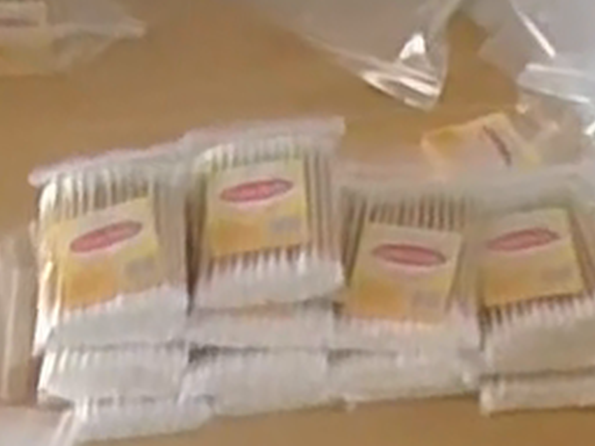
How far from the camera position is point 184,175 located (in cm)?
59.0

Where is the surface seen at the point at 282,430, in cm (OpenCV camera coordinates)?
(-0.6, 8.5, 60.8)

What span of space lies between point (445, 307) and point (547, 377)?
6.2 centimetres

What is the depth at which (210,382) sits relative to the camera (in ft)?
1.909

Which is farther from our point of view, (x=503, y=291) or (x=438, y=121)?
(x=438, y=121)

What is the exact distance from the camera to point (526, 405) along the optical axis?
1.989 feet

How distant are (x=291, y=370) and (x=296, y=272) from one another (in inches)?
1.72

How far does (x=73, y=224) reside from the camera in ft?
1.893

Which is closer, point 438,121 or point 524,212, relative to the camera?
point 524,212

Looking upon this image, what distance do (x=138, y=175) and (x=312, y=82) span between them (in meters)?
0.160

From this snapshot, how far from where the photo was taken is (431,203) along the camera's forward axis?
1.953 feet

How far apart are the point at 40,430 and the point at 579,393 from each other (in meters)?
0.217

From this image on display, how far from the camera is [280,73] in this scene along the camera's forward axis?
73.0cm

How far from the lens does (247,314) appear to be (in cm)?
56.4

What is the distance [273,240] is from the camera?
0.572 m

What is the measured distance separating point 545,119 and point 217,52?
166 millimetres

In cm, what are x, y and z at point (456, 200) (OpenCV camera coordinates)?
(6.4, -0.9, 59.6)

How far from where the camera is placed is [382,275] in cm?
57.5

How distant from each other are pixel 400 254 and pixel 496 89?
0.158 metres

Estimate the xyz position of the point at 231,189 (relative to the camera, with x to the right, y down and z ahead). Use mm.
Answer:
(-26, -13, 582)
